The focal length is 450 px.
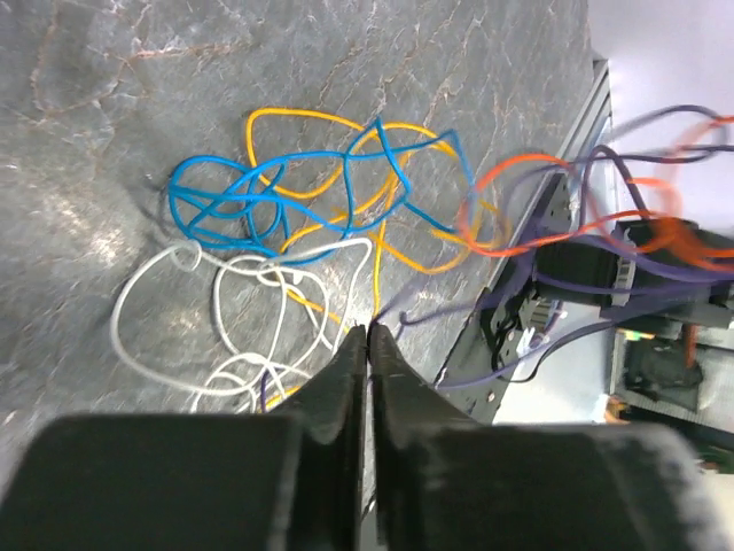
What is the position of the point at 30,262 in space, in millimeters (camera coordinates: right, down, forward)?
(-98, -4, 126)

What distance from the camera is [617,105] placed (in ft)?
1.91

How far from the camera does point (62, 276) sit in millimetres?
133

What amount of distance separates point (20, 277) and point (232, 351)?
0.254ft

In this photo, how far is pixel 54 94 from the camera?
0.12 meters

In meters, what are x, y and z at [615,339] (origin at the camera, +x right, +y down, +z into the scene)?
(0.419, 0.109, 0.776)

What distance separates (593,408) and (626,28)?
566mm

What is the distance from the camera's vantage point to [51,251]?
0.425 ft

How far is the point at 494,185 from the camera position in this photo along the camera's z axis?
352 mm

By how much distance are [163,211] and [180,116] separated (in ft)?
0.11

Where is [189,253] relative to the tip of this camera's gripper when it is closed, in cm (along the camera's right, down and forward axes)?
(-6.5, -2.8, 1.4)

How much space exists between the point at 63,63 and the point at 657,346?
4.16m

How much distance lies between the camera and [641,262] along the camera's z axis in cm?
33.6

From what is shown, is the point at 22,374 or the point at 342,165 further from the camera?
the point at 342,165

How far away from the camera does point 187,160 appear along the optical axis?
6.17 inches

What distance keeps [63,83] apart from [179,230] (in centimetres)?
5.4

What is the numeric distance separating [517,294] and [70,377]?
33.5 centimetres

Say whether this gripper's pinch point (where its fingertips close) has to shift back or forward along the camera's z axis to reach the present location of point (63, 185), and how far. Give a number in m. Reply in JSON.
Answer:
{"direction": "back", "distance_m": 0.019}

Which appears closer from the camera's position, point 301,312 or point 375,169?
point 301,312

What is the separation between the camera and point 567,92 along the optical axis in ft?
1.49

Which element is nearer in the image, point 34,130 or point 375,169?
point 34,130

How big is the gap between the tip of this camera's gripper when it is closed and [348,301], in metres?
0.09

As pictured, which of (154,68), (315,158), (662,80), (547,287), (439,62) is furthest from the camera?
(662,80)

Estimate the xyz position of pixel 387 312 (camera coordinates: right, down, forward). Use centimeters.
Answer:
(0.8, 2.1, 26.3)

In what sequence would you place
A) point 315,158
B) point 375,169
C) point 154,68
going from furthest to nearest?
point 375,169
point 315,158
point 154,68

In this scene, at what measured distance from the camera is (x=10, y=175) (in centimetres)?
12.0

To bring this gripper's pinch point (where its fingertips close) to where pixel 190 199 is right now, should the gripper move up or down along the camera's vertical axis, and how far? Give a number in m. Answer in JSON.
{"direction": "up", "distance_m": 0.047}
